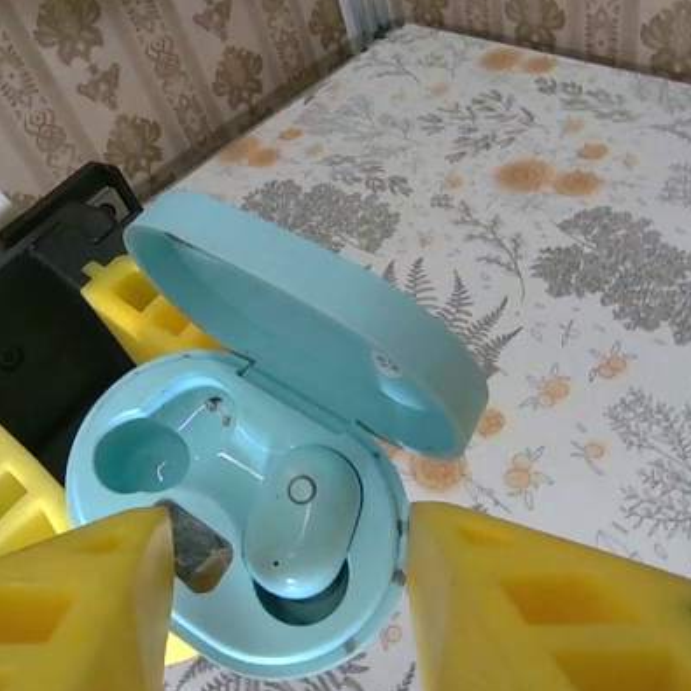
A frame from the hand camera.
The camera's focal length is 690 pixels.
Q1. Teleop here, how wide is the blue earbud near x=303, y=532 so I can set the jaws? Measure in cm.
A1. 1.5 centimeters.

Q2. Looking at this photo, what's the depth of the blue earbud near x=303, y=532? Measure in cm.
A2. 9.9 centimeters.

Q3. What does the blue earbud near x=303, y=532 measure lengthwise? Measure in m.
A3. 0.022 meters.

